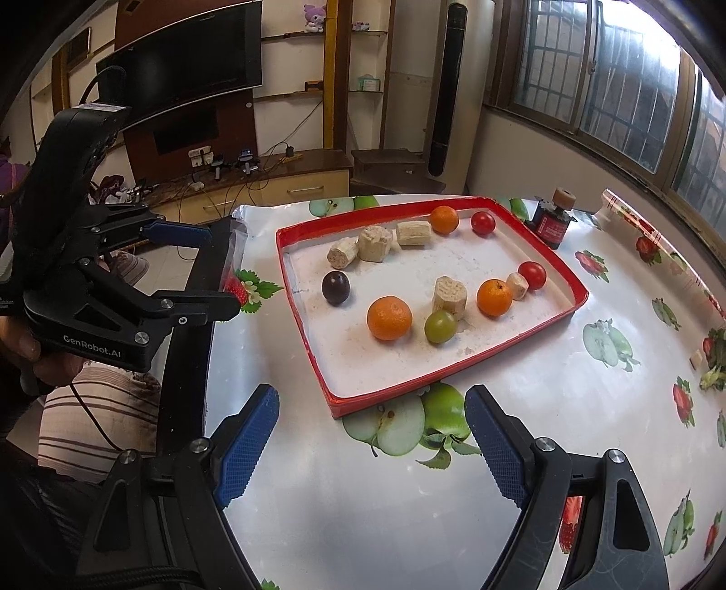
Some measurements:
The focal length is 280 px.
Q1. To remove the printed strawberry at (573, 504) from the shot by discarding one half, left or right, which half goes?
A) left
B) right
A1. B) right

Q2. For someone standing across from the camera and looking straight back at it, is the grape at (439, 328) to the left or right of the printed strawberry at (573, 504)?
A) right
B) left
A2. A) right

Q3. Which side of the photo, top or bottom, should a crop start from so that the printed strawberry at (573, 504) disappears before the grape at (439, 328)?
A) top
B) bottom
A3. B) bottom

